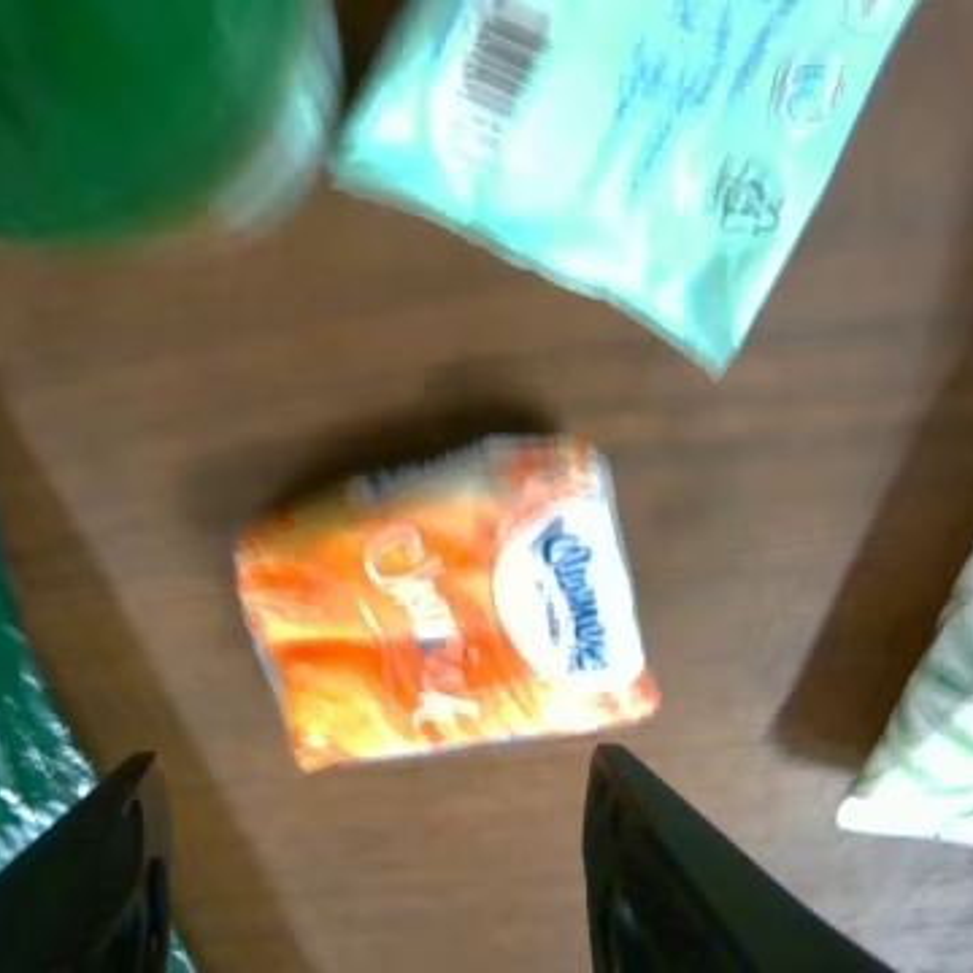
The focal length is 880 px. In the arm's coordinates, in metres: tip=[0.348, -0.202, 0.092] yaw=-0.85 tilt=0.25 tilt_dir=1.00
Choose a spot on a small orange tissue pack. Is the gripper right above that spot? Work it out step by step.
Small orange tissue pack: at (439, 585)
Where the gripper would land: (408, 582)
Gap right in the picture: about 0.006 m
Gap up in the picture: about 0.000 m
Picture right, in the arm's axes = (cos(yaw), sin(yaw)) = (cos(-0.85), sin(-0.85)) = (0.660, -0.751)
Picture up, in the arm's axes = (-sin(yaw), cos(yaw)) = (0.751, 0.660)
Move = gap right * picture right + gap up * picture up = 0.006 * (0.660, -0.751) + 0.000 * (0.751, 0.660) = (0.004, -0.005) m
Target = tip + move = (0.348, -0.202) + (0.004, -0.005) = (0.352, -0.207) m
Length of the move = sqrt(0.004^2 + (-0.005)^2) = 0.006 m
Lined up (within 0.02 m)? 0.006 < 0.02, so yes
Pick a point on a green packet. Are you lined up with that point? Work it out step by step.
Green packet: at (612, 133)
Where the gripper would land: (408, 582)
Gap right in the picture: about 0.032 m
Gap up in the picture: about 0.081 m
Picture right, in the arm's axes = (cos(yaw), sin(yaw)) = (cos(-0.85), sin(-0.85)) = (0.660, -0.751)
Picture up, in the arm's axes = (-sin(yaw), cos(yaw)) = (0.751, 0.660)
Move = gap right * picture right + gap up * picture up = 0.032 * (0.660, -0.751) + 0.081 * (0.751, 0.660) = (0.082, 0.029) m
Target = tip + move = (0.348, -0.202) + (0.082, 0.029) = (0.430, -0.173) m
Length of the move = sqrt(0.082^2 + 0.029^2) = 0.087 m
Lined up (within 0.02 m)? 0.087 >= 0.02, so no
